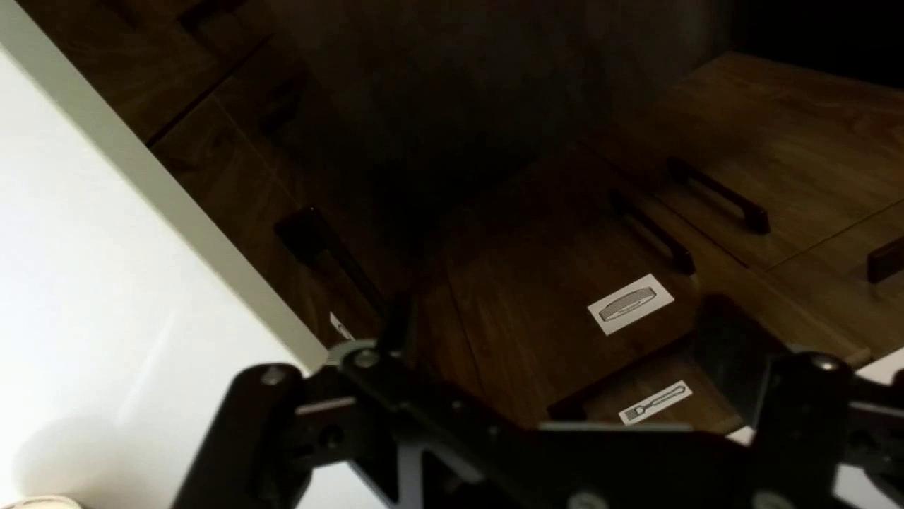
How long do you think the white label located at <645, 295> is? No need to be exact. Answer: about 0.10 meters
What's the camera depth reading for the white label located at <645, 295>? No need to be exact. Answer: about 0.67 meters
